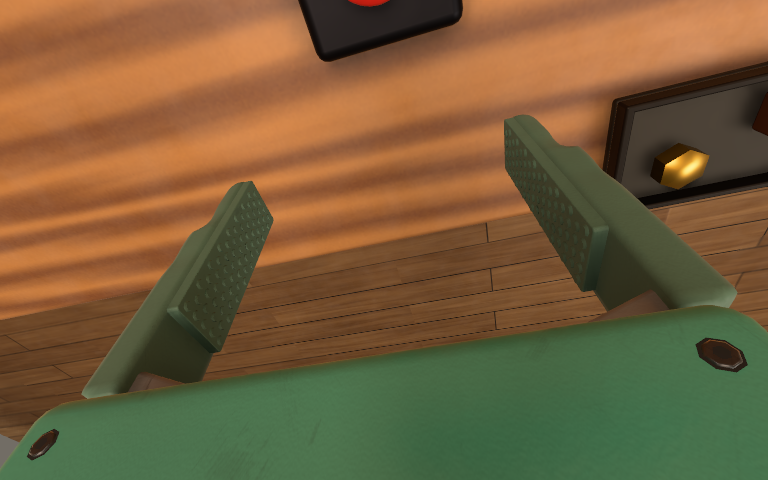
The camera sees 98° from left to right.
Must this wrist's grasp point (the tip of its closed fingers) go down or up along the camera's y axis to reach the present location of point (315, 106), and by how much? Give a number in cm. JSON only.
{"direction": "up", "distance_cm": 7.7}

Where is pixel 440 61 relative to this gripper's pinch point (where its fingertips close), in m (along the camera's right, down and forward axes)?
(0.044, -0.101, 0.101)

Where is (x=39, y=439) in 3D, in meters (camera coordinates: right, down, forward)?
(-0.054, 0.031, 0.053)

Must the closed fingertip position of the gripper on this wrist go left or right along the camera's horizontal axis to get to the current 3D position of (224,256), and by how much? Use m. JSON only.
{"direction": "left", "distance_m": 0.052}

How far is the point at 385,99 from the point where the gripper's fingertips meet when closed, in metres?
0.143

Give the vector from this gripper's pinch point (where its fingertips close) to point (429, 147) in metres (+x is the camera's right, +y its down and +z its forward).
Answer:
(0.041, -0.050, 0.142)

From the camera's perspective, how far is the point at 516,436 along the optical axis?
38 mm

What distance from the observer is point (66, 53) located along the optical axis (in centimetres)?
24.3

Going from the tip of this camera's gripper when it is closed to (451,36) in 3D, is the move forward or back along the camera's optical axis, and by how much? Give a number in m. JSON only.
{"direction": "forward", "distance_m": 0.091}

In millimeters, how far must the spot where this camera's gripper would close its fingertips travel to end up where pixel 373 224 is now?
192

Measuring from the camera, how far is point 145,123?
0.274 metres

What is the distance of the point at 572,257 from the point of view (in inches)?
3.56

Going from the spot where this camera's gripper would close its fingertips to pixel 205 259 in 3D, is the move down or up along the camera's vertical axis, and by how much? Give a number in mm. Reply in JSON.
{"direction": "down", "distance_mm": 34}

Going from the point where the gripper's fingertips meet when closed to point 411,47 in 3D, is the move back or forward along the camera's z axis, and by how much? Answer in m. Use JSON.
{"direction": "forward", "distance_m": 0.095}

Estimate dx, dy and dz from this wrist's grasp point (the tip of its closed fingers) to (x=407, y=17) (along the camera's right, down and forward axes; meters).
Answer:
(0.017, -0.111, 0.068)

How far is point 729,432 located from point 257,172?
315 mm

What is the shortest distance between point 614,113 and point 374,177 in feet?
0.640

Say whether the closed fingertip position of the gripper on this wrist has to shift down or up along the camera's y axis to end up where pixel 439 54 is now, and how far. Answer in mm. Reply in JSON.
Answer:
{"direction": "up", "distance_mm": 105}

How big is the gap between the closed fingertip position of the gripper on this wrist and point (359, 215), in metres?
0.186

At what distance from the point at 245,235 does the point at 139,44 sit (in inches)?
8.31
